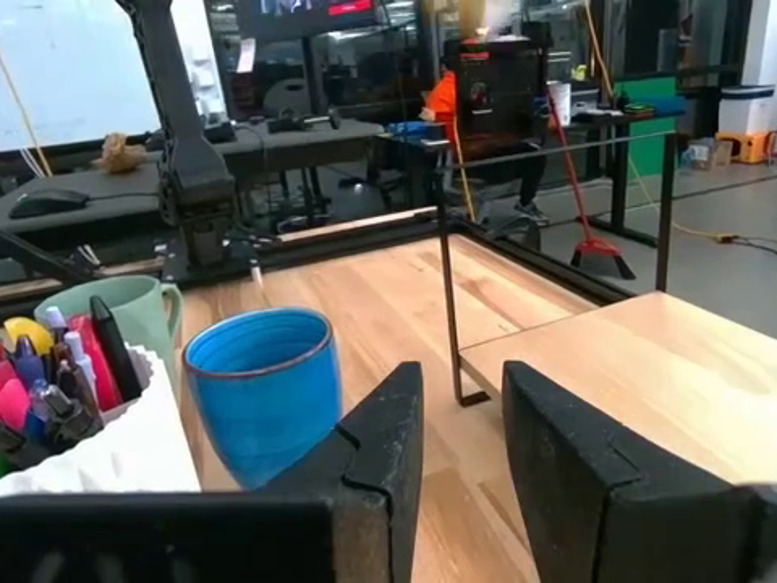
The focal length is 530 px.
Operator: Exercise: find the lateral displacement from the fingertips to the handle at pixel (172, 292). Measure in centimeters. A rough figure will do.
Robot: 24 cm to the left.
Operator: What's the forward offset of the handle at pixel (172, 292) from the fingertips along the tool axis? Measure in centimeters. A rough figure will do.
Robot: 36 cm.
